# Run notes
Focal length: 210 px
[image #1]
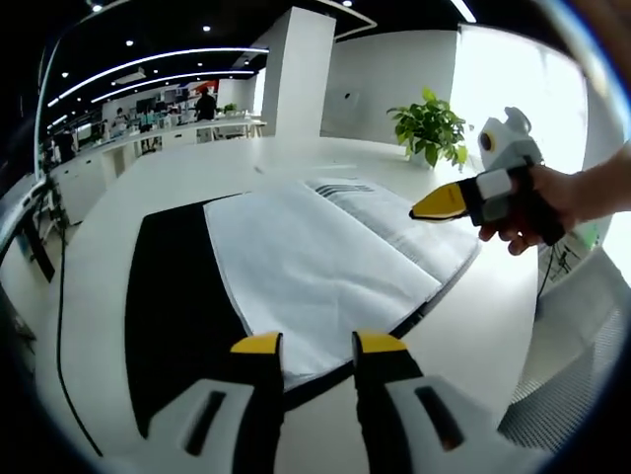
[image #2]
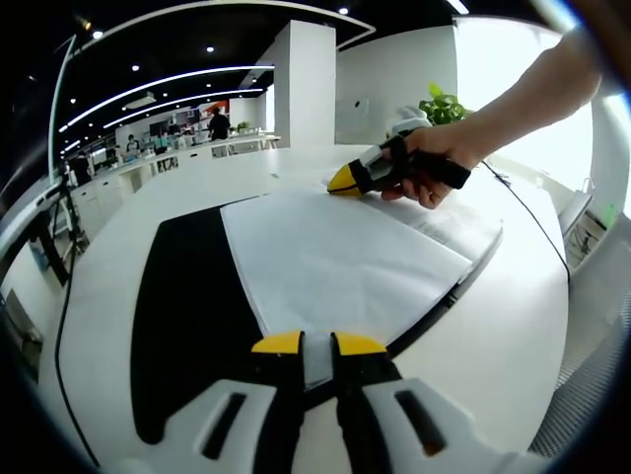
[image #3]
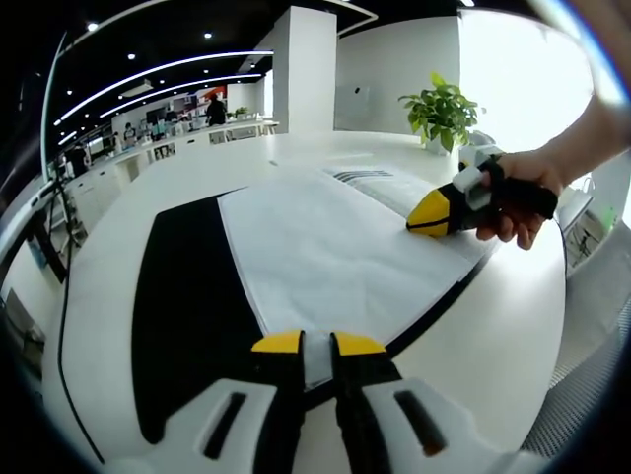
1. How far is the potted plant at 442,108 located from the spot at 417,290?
About 83.2 cm
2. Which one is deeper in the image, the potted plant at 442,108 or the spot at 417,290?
The potted plant at 442,108
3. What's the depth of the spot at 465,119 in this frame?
About 55.6 cm
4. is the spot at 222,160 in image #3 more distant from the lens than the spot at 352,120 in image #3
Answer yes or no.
No
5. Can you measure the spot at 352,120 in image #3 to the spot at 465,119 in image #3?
About 300.9 cm
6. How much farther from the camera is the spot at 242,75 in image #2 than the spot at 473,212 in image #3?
444.2 cm
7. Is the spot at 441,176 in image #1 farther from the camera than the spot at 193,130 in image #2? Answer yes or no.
No
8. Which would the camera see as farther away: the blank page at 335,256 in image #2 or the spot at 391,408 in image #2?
The blank page at 335,256 in image #2
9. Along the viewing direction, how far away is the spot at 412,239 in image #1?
About 26.0 cm
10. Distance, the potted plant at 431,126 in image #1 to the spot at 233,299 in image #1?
About 90.5 cm
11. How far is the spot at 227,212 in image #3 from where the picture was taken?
About 25.7 cm
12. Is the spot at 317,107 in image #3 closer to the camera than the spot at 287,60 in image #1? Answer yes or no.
No
